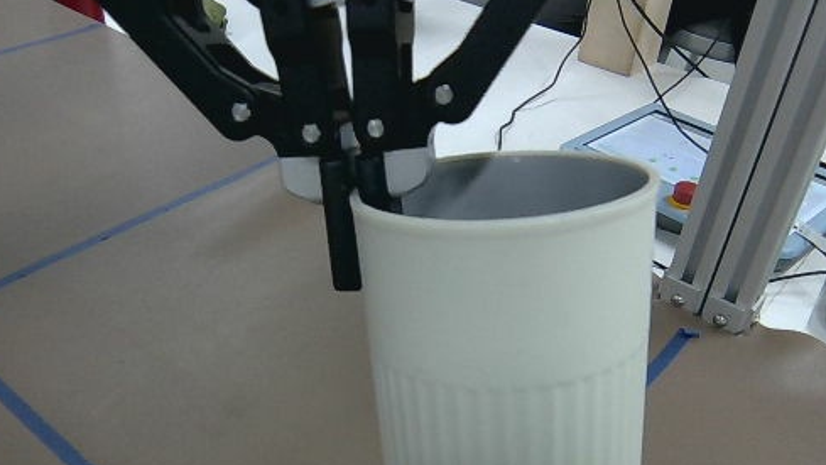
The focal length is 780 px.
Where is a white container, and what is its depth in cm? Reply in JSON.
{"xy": [463, 300], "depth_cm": 22.4}
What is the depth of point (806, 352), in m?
0.549
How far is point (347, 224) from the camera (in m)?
0.251
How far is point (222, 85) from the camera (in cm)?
23.8
